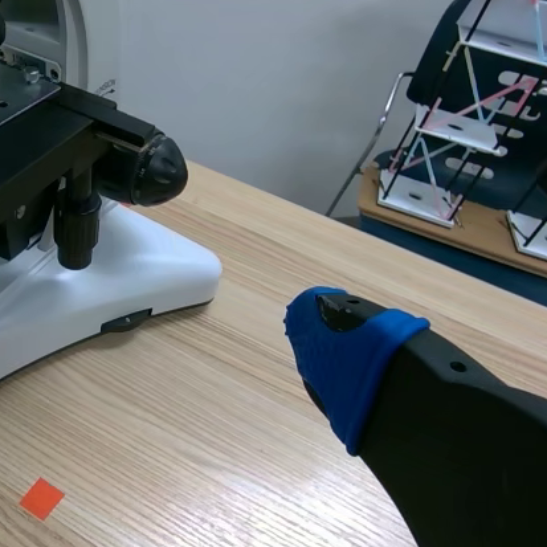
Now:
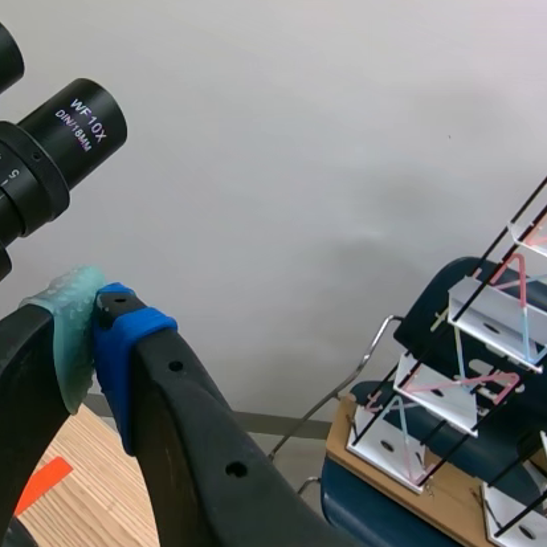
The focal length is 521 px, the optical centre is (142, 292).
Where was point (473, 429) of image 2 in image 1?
[494, 148]
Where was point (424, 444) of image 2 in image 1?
[448, 190]
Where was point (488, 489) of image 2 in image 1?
[513, 214]
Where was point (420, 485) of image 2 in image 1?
[450, 219]
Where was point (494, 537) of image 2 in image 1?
[523, 247]
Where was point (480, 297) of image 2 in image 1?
[490, 7]
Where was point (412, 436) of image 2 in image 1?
[437, 183]
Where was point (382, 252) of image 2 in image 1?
[382, 17]
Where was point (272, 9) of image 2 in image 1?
out of view
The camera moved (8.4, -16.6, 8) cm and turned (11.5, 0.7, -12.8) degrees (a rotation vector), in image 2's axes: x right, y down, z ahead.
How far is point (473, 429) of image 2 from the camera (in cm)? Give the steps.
Match in image 1: (494, 148)
Lens distortion: too large to triangulate
Estimated depth ≈ 91.2 cm
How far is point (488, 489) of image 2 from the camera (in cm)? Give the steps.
Match in image 1: (513, 214)
Lens distortion: too large to triangulate
Estimated depth ≈ 104.8 cm
